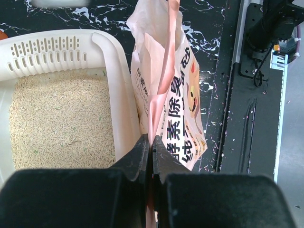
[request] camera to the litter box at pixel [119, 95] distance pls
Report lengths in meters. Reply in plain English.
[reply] In this image, the depth of the litter box at pixel [119, 95] is roughly 0.285 m.
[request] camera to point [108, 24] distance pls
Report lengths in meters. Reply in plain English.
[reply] In this image, the depth of point [108, 24] is roughly 0.446 m.
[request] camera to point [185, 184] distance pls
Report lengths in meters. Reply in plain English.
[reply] In this image, the depth of point [185, 184] is roughly 0.033 m.
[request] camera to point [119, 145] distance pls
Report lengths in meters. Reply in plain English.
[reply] In this image, the depth of point [119, 145] is roughly 0.253 m.
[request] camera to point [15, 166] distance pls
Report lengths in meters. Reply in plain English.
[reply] In this image, the depth of point [15, 166] is roughly 0.371 m.
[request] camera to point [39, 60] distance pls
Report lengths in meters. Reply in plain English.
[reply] In this image, the depth of point [39, 60] is roughly 0.333 m.
